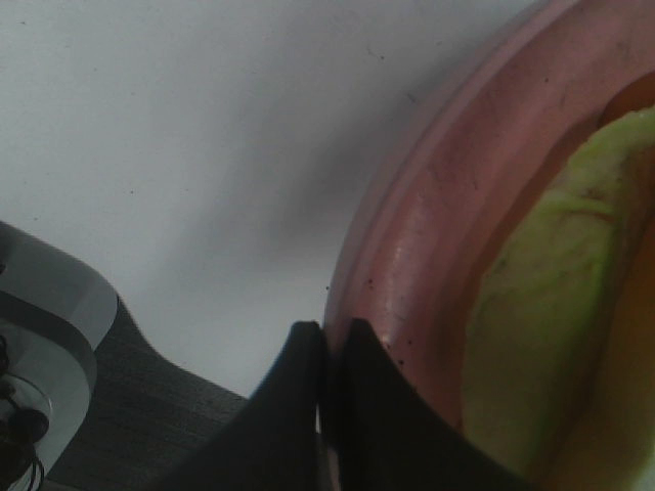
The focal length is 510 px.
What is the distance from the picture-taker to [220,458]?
2.58 inches

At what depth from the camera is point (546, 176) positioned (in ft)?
0.430

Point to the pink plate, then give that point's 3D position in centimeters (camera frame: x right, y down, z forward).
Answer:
[440, 205], at (2.7, -0.5, 12.3)

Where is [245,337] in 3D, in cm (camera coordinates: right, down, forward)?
(-4.0, 5.4, 24.7)

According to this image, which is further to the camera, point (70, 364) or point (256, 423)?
point (70, 364)

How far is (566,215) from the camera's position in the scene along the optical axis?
0.133 m

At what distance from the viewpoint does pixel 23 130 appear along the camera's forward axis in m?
0.198

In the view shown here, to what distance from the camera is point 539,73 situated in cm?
12.3

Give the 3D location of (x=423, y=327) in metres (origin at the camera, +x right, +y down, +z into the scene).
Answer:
(0.024, 0.026, 0.129)

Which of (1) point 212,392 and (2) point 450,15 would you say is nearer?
(2) point 450,15

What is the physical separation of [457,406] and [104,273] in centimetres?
15.9

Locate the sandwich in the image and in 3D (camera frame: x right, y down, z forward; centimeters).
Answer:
(542, 308), at (5.6, 2.2, 13.5)

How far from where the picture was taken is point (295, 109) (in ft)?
0.728

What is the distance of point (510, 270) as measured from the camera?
13.3cm

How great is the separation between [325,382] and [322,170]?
14.0 cm

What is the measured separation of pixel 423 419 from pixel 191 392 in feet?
3.580

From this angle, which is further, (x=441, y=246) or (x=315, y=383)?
(x=441, y=246)

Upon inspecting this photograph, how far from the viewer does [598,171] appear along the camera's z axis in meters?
0.133

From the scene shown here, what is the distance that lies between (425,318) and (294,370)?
4.8 centimetres
